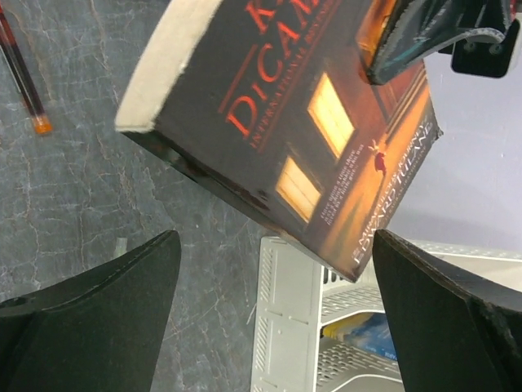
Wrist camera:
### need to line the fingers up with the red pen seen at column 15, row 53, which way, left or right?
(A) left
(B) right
A

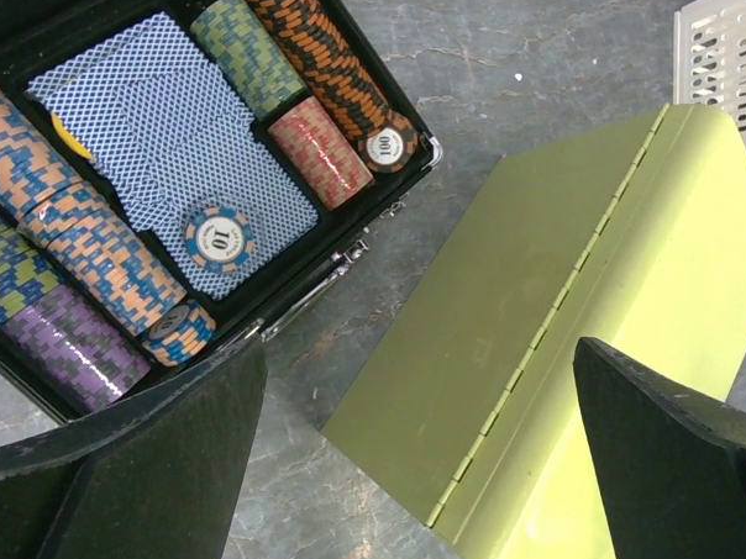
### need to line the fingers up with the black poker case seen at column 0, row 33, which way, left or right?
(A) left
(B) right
A

